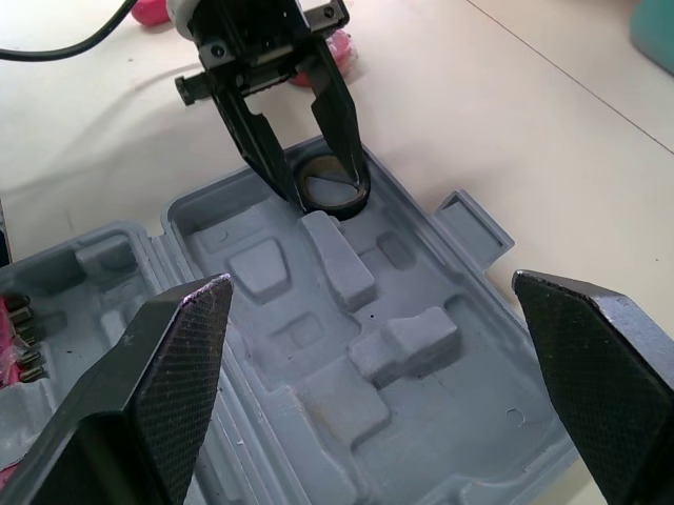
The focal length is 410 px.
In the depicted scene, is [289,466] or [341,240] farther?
[341,240]

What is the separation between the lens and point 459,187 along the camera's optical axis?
0.24m

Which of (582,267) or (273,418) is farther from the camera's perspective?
(582,267)

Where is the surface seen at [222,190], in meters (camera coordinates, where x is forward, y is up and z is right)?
(0.223, 0.034, -0.064)

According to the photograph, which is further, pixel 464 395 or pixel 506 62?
pixel 506 62

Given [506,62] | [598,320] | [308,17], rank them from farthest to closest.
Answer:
[506,62], [308,17], [598,320]

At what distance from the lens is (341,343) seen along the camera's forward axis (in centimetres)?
19.0

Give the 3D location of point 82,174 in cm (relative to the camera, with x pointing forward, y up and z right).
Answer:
(25.2, 4.9, -16.0)

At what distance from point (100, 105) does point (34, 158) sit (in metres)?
0.06

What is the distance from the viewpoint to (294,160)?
0.24 m

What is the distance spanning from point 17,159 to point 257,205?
0.542 ft

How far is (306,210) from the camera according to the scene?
0.23 m

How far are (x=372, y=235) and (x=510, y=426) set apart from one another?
0.11m

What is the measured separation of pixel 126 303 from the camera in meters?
0.20

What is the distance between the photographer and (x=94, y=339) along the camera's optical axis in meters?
0.19

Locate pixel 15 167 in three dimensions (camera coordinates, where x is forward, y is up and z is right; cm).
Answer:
(25.5, 5.4, -20.4)

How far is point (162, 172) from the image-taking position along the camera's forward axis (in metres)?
0.25

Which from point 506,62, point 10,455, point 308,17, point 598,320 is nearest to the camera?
point 598,320

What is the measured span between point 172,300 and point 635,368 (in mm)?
77

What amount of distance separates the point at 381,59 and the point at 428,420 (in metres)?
0.26

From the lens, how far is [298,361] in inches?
7.34

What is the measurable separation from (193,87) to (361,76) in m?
0.14

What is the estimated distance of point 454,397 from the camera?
179 mm
